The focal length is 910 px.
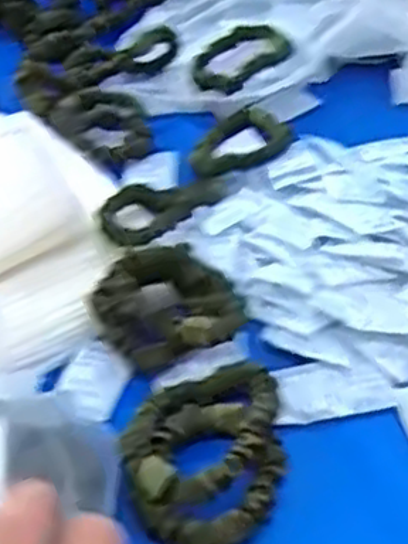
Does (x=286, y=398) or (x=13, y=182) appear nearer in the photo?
(x=286, y=398)

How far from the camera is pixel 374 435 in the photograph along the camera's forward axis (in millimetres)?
439

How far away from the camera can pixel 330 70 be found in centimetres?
66.9

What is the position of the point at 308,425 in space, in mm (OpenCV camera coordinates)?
(50, 72, 442)

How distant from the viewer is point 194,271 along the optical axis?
18.67 inches

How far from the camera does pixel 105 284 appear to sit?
0.484 m

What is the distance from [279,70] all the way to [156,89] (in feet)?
0.345

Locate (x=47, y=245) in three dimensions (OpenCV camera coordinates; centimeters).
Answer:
(-8.7, -1.6, 52.4)

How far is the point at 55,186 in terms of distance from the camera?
52.4 centimetres

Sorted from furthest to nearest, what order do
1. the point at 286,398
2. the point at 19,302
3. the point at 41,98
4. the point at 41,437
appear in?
the point at 41,98, the point at 19,302, the point at 286,398, the point at 41,437

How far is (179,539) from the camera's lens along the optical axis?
0.396 m

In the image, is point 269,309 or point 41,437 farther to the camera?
point 269,309

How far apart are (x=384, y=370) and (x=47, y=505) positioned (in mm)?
191

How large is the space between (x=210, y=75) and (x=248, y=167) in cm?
10.1

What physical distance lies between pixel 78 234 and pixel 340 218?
0.151 meters

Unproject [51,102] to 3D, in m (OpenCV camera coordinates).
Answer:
(-0.110, -0.123, 0.662)

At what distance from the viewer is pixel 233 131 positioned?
629 millimetres

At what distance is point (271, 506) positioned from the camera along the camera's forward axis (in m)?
0.411

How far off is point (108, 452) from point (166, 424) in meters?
0.035

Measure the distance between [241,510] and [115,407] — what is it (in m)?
0.093

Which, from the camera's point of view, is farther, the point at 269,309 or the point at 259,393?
the point at 269,309

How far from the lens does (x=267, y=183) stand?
0.569 metres

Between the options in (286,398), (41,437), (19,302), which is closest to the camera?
(41,437)
